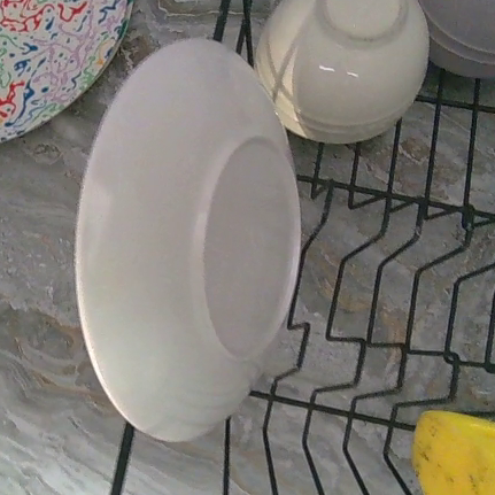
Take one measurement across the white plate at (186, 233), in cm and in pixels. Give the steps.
Physical span ≈ 18.4 cm
Edges: (187, 39), (187, 440)
Apparent span = 440 − 39 = 401 px
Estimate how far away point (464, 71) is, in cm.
30.9
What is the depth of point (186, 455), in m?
0.301
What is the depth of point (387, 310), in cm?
31.4
